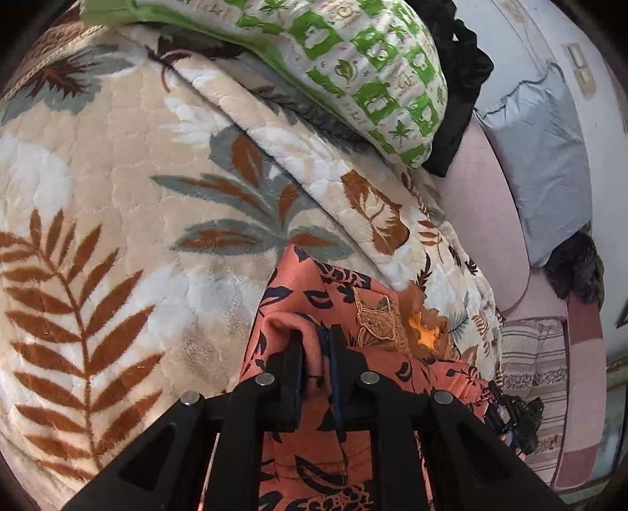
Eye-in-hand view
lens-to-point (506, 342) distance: 652mm
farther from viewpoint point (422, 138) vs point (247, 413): Point (422, 138)
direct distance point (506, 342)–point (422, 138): 838mm
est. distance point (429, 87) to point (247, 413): 318mm
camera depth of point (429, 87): 189mm
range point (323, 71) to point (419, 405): 264mm
